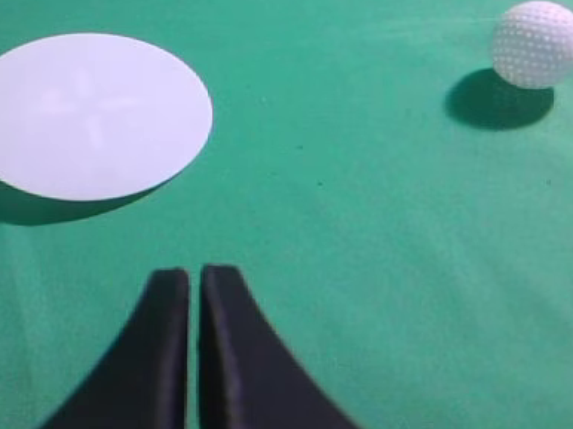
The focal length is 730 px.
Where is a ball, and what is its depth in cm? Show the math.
Pixel: (536, 42)
Edge pixels: (539, 0), (539, 89)
Apparent size = 89 − 0 = 89 px
Physical size ≈ 4.0 cm
Distance = focal length × physical size / apparent size = 730 × 4.0 / 89 = 32.8 cm
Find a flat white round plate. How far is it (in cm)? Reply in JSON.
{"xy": [85, 116], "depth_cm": 34.3}
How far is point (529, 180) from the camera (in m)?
0.300
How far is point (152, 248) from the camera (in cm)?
28.8
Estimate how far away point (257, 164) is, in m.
0.320
